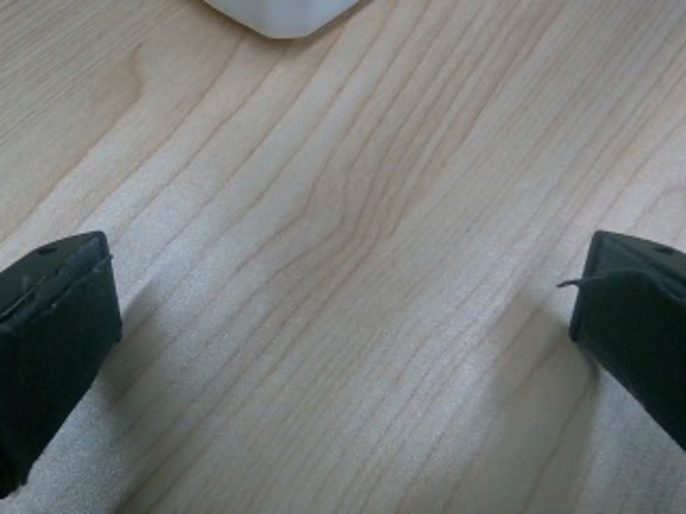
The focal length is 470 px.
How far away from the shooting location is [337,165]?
0.378 ft

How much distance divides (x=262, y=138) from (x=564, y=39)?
91 mm

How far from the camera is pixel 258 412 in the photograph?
9.2cm

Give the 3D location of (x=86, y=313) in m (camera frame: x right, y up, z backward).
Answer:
(-0.042, -0.009, -0.073)

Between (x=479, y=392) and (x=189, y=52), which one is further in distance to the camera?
(x=189, y=52)

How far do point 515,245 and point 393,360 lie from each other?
4.0 cm

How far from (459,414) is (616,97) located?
9.6 centimetres

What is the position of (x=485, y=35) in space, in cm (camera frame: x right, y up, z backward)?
(4.0, 6.3, -13.5)

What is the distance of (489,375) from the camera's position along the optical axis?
3.87 inches

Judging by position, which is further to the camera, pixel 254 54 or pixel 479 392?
pixel 254 54

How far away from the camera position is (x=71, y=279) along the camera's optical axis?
0.070 meters

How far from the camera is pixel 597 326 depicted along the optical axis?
0.085 m

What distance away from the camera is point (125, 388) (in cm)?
9.1

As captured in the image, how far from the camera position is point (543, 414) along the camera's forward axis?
0.096 metres

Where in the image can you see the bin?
[286,18]

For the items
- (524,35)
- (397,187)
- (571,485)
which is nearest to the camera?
(571,485)

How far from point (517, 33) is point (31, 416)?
0.482 ft

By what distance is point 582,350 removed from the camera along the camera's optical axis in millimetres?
102
